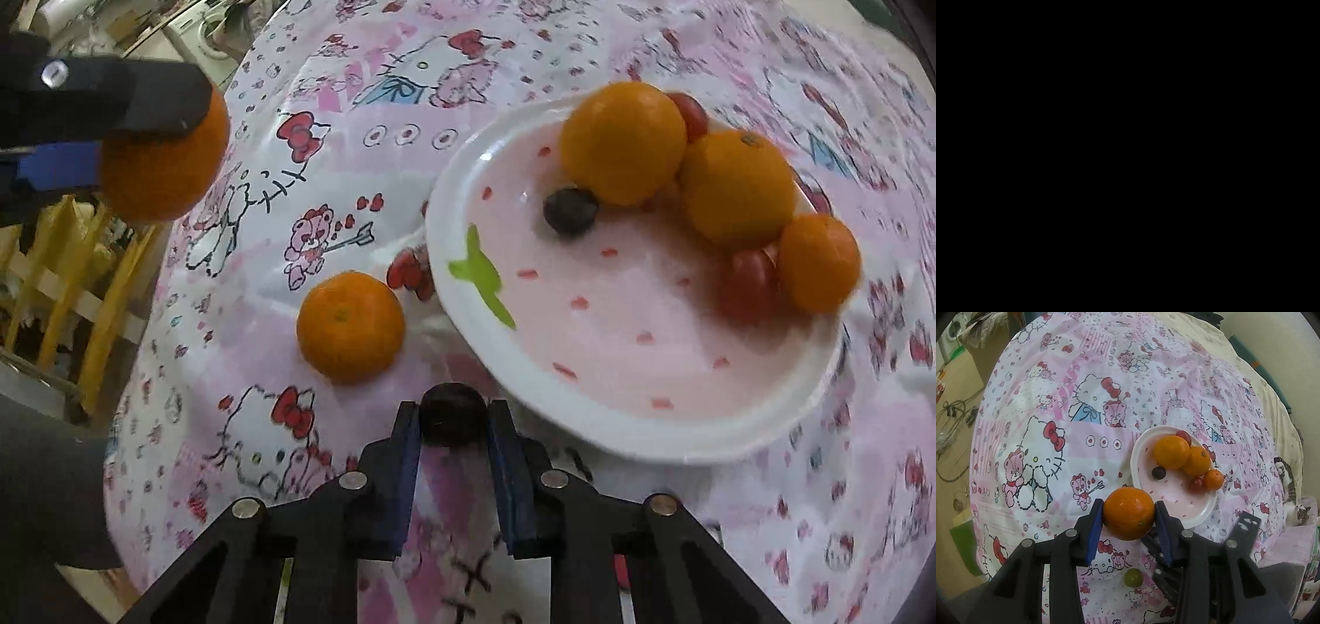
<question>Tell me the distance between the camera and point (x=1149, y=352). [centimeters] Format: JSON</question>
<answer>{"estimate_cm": 35.0}</answer>
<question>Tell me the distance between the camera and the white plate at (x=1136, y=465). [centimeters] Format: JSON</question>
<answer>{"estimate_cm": 24.5}</answer>
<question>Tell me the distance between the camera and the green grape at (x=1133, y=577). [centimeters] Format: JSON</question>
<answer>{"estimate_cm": 18.0}</answer>
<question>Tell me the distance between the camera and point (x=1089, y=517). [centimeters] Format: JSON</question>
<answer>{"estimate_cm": 9.3}</answer>
